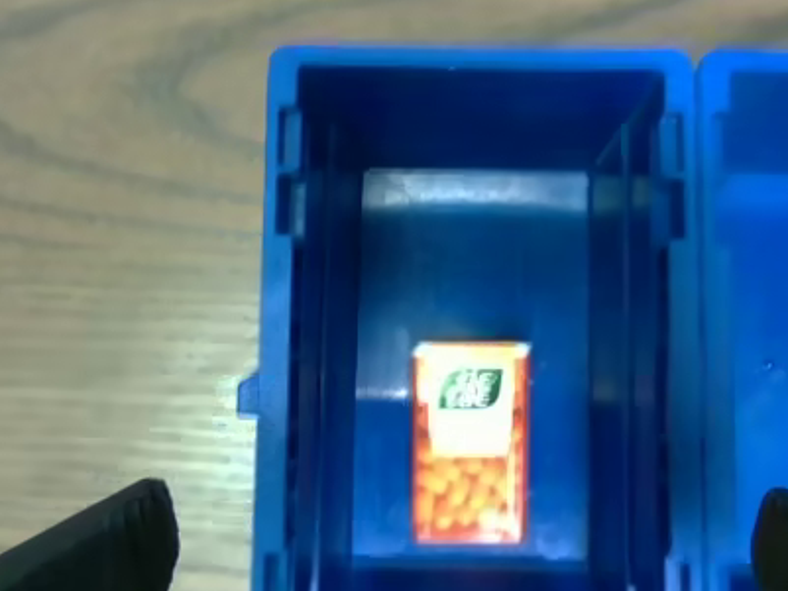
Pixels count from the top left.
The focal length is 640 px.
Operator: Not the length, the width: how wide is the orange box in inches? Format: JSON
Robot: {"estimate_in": 1.4}
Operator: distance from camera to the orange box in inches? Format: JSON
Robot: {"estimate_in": 7.6}
